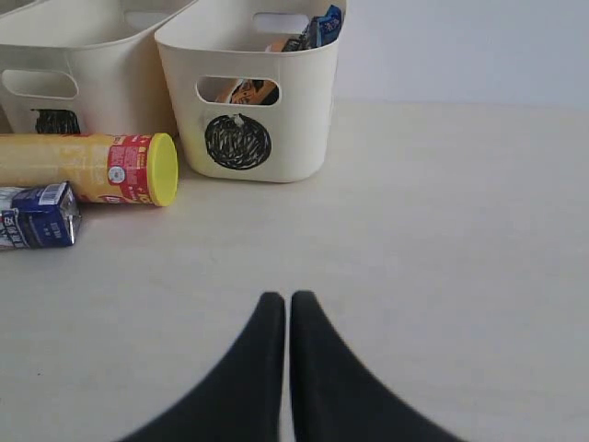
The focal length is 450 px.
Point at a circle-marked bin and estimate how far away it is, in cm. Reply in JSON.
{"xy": [212, 41], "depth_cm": 58.4}
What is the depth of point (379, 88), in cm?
65.5
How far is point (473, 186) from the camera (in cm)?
47.8
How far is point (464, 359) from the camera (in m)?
0.308
